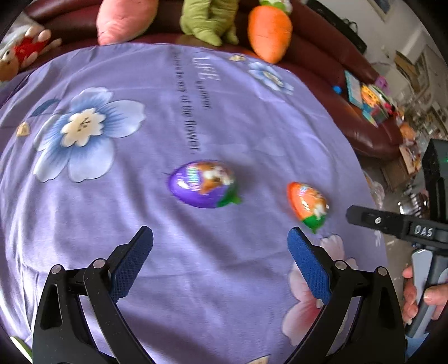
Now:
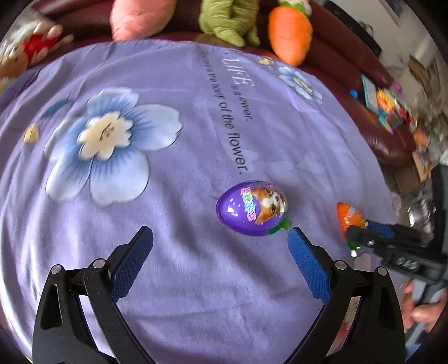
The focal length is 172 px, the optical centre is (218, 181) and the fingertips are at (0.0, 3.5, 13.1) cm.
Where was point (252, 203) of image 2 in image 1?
[197, 175]
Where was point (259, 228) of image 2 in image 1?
[207, 201]
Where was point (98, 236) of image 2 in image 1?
[71, 207]
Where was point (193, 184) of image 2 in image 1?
[149, 163]
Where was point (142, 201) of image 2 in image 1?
[106, 177]
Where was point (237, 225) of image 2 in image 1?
[186, 197]
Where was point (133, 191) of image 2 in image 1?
[101, 170]
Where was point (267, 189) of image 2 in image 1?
[212, 164]
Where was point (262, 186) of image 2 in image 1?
[207, 162]
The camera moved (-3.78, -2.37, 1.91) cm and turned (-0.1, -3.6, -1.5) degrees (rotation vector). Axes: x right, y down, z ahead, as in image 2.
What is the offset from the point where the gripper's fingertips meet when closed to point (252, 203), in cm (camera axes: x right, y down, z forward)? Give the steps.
In image 1: (197, 175)
Lens distortion: small
Corrected for the turn = (197, 175) rotated by (0.1, 3.6, 1.5) degrees = (208, 174)
Parallax in x = 208 − 252 = -44 px
Pixels from centre = 208 − 218 = -10 px
Depth = (focal length × move right − pixels from centre × move ahead) / parallax = (172 × (-3.78) − (-10) × 1.91) / (-44) = (-650.16 − (-19.1)) / (-44) = -631.06 / (-44) = 14.3 cm
Right of the camera = (x − centre x) × depth / focal length = (252 − 218) × 14.3 / 172 = 2.8 cm
Down from the camera = (y − centre y) × depth / focal length = (203 − 181) × 14.3 / 172 = 1.8 cm
Offset = (right, down, depth) − fingertips = (2.8, 1.8, 14.3) − (0.0, 3.5, 13.1) = (2.8, -1.7, 1.2) cm
Would the fingertips close on that exact spot? no
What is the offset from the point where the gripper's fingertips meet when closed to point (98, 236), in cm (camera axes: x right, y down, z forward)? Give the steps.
In image 1: (71, 207)
Lens distortion: too large to triangulate
Depth by eye ≈ 11.1 cm
Right of the camera ≈ -9.9 cm
Down from the camera ≈ 4.5 cm
Offset = (right, down, depth) − fingertips = (-9.9, 4.5, 11.1) − (0.0, 3.5, 13.1) = (-9.9, 1.0, -2.0) cm
Would the fingertips close on that exact spot? no
